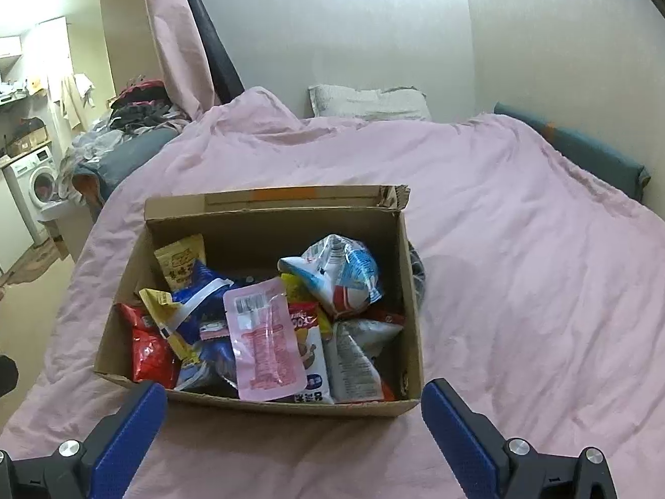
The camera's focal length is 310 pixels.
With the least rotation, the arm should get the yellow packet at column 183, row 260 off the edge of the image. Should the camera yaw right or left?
right

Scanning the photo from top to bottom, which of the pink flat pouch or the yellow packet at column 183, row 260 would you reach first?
the yellow packet

